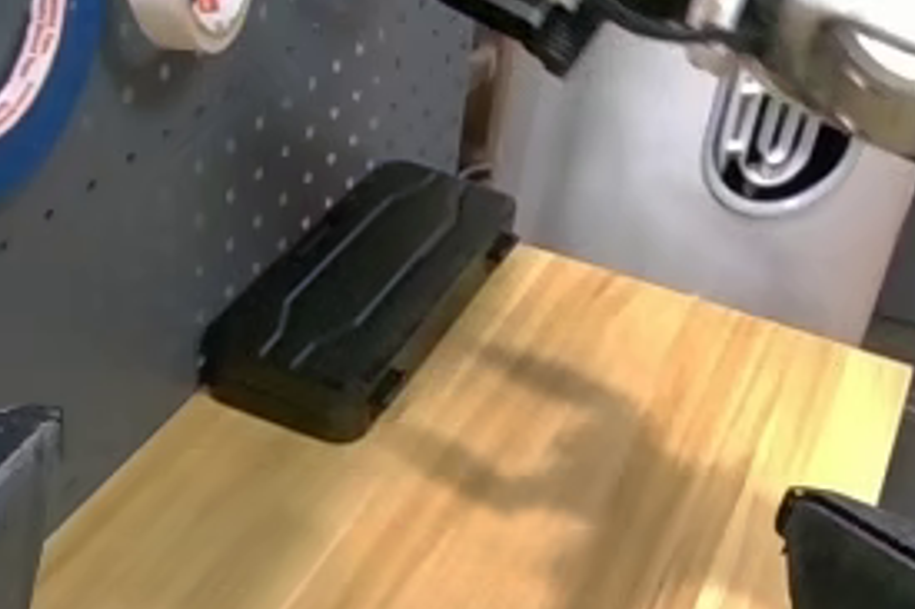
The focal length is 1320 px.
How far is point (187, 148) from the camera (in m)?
0.487
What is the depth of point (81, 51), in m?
0.404
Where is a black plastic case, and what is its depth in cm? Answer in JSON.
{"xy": [341, 321], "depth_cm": 57.0}
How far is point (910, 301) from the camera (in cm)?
159.8
